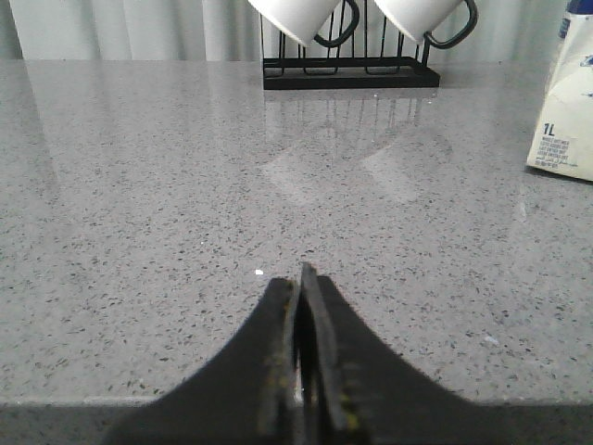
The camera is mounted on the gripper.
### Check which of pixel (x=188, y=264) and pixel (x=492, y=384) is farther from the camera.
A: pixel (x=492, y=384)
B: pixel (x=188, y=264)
B

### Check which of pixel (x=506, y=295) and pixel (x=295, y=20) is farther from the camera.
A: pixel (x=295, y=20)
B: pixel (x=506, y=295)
A

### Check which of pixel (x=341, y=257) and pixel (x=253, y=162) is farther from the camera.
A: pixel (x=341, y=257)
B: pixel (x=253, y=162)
B

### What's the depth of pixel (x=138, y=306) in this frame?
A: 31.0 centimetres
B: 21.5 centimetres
B

